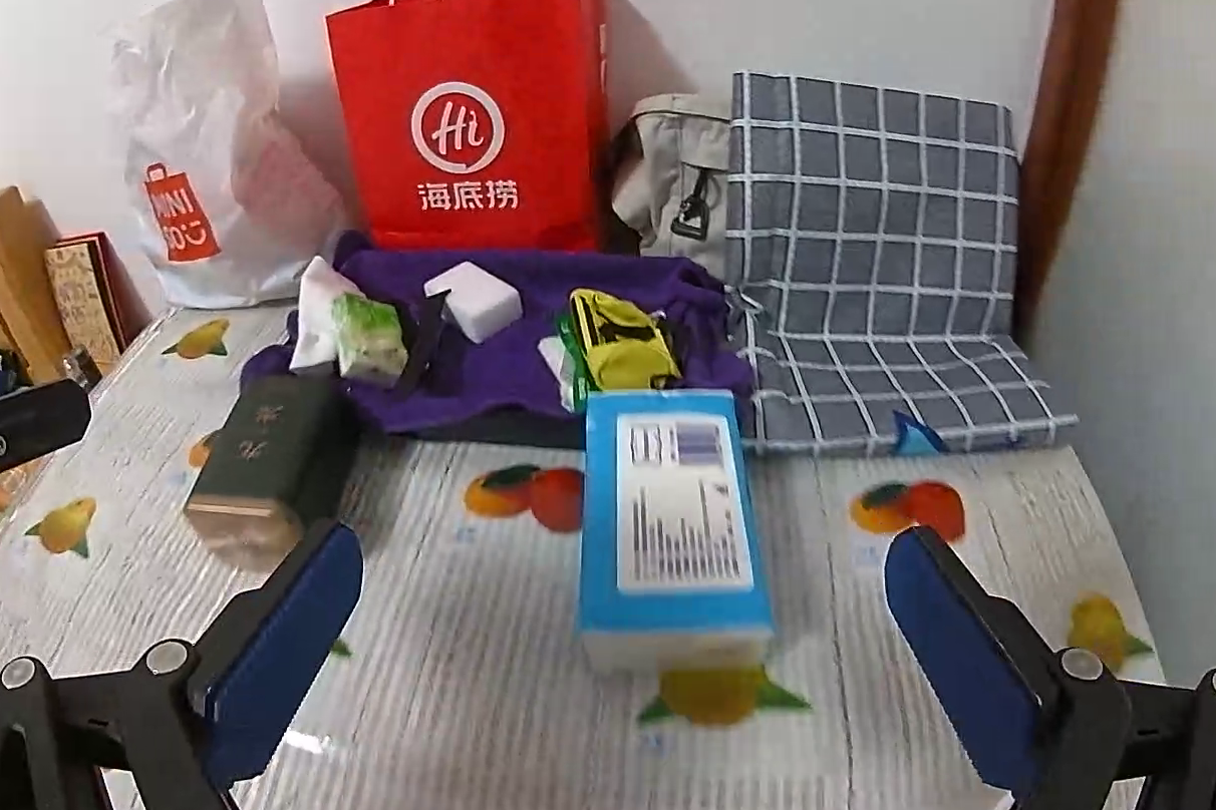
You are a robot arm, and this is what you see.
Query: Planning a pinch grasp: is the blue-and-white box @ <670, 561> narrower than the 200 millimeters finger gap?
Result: yes
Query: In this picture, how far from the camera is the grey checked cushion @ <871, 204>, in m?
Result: about 0.46 meters
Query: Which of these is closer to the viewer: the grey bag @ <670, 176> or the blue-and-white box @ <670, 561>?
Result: the blue-and-white box
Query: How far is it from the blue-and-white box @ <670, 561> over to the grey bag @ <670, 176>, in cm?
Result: about 36 centimeters
